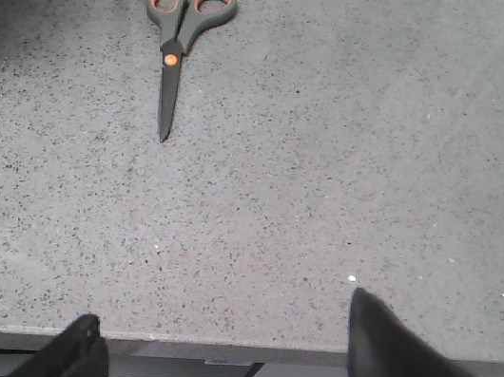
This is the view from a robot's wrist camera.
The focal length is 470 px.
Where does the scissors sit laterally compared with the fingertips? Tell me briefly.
4.1 centimeters left, roughly.
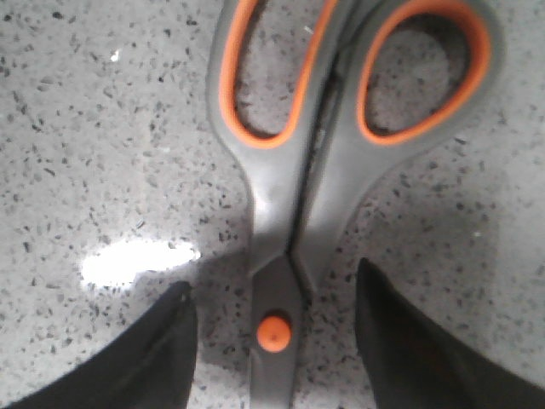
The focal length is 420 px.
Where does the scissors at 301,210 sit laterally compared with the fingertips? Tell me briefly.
0.6 centimeters right, roughly.
